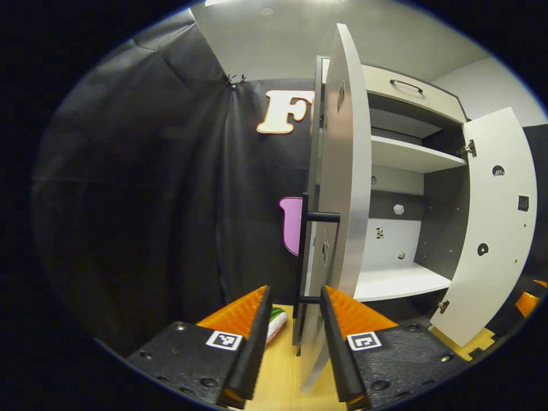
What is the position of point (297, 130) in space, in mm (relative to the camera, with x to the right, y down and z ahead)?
(100, -404, 793)

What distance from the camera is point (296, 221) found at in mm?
794

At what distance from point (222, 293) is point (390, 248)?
35.30 inches

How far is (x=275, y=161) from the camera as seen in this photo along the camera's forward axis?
32.36 inches

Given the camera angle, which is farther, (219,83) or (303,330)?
(219,83)

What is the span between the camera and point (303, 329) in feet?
1.208

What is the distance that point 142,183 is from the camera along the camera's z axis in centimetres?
40.8

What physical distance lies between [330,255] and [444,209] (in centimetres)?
61.9

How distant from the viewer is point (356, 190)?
11.7cm

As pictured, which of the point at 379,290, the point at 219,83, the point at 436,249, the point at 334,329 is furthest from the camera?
the point at 219,83

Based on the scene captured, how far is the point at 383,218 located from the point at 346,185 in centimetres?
63.4

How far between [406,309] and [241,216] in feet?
2.917

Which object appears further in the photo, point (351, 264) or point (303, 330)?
point (303, 330)

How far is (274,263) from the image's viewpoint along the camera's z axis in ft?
2.785

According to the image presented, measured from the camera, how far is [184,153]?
1.899 feet

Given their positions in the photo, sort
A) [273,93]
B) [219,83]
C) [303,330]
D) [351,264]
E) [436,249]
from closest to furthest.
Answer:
[351,264] → [303,330] → [436,249] → [219,83] → [273,93]

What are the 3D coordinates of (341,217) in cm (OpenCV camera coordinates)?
(5.5, 1.1, 14.2)

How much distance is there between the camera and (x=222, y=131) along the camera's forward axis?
2.772 feet

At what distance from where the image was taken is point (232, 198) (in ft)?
2.811

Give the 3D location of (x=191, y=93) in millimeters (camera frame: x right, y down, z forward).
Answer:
(-325, -468, 506)

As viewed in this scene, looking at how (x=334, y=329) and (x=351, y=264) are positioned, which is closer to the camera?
(x=334, y=329)

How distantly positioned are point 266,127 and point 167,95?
52.4cm

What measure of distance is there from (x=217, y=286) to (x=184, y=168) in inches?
26.70
